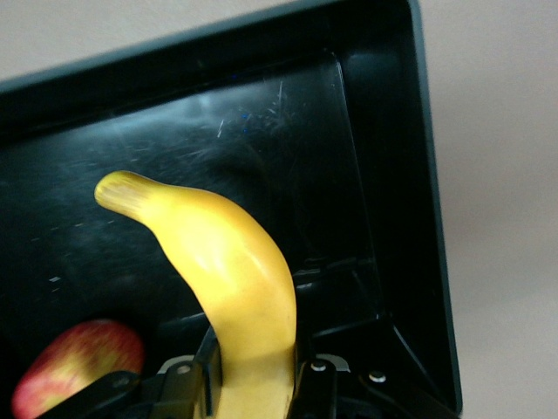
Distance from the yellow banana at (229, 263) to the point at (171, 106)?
5.6 inches
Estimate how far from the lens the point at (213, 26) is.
5.3 inches
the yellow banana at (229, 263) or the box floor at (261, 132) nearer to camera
the yellow banana
